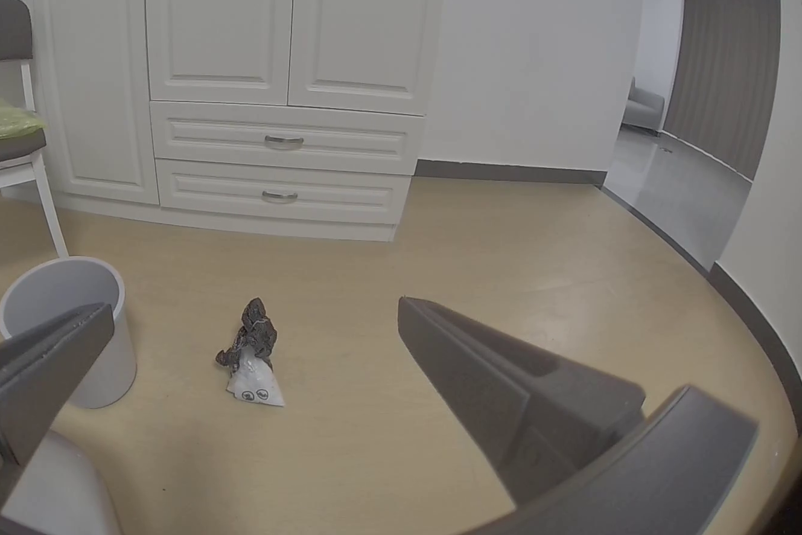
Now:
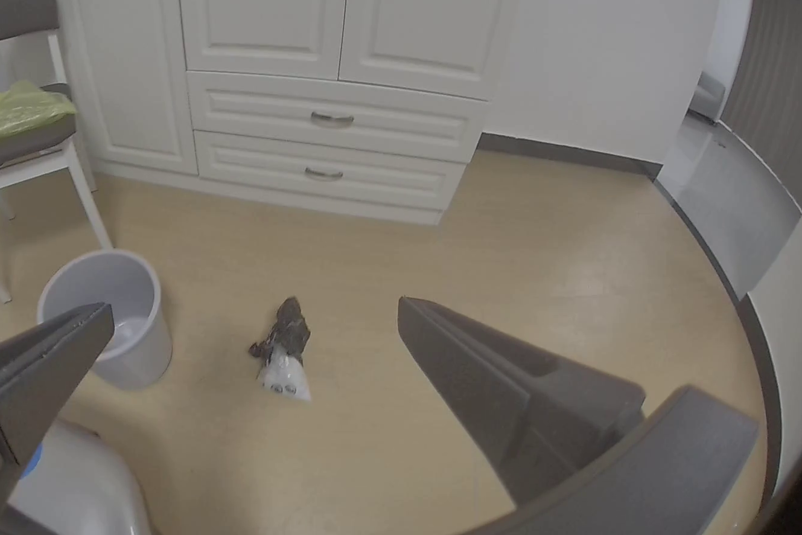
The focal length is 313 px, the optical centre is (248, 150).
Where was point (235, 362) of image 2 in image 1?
[202, 375]
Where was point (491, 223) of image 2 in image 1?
[443, 236]
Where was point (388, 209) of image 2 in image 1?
[343, 227]
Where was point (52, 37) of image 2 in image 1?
[25, 67]
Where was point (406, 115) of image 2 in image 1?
[350, 134]
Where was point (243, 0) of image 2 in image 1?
[203, 35]
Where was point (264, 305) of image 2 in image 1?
[229, 321]
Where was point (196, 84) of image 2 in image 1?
[158, 113]
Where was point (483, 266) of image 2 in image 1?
[439, 272]
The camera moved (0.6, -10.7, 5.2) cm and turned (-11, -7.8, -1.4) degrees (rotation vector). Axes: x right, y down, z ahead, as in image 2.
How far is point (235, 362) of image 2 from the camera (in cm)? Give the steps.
Same point in image 1: (202, 375)
Lens distortion: too large to triangulate
Depth by eye ≈ 60.4 cm
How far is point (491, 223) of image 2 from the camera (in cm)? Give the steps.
Same point in image 1: (443, 236)
Lens distortion: too large to triangulate
Depth by eye ≈ 90.0 cm
